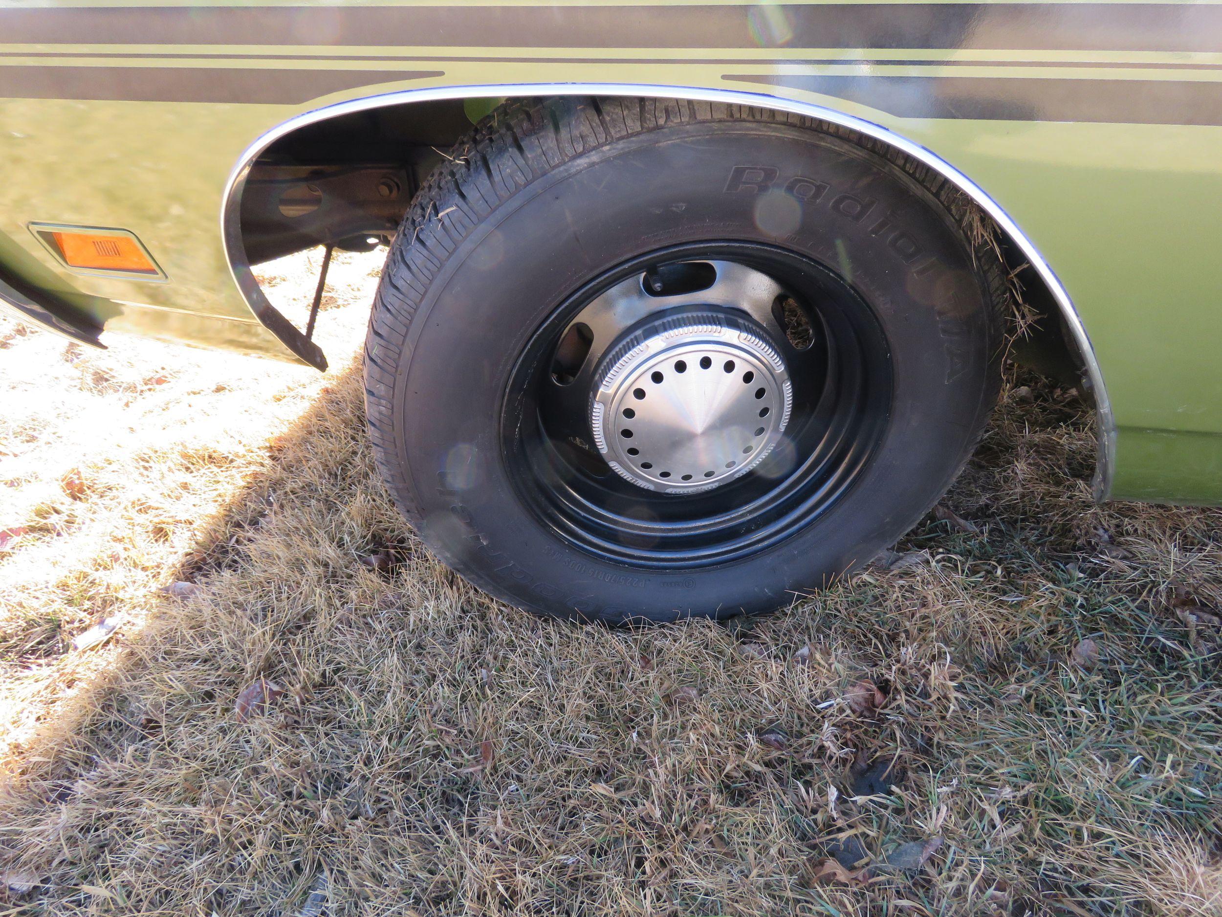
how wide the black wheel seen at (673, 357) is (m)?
approximately 0.621 m

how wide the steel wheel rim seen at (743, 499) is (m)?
approximately 0.434 m

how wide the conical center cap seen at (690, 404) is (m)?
approximately 0.174 m

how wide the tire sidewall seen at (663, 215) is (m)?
approximately 0.545 m

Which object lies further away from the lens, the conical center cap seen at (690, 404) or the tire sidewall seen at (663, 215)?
the conical center cap

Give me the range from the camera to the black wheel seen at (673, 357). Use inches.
approximately 33.6 in

